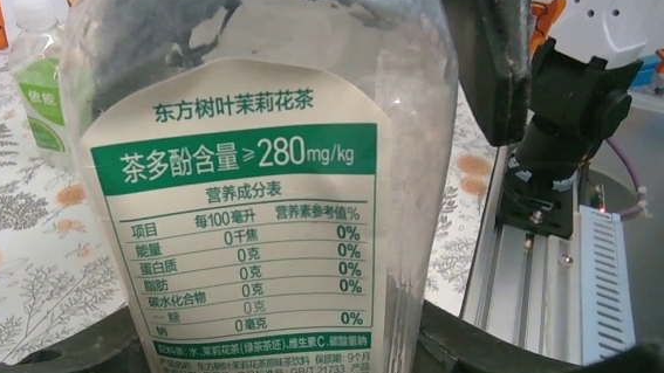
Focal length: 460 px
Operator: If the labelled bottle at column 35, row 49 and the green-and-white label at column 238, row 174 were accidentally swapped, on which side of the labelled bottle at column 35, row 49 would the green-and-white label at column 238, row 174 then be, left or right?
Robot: left
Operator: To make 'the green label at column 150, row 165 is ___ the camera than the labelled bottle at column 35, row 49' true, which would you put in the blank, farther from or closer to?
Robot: closer to
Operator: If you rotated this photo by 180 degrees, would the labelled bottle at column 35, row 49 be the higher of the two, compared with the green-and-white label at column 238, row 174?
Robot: no
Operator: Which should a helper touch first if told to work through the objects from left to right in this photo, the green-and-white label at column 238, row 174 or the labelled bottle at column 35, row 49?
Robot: the labelled bottle
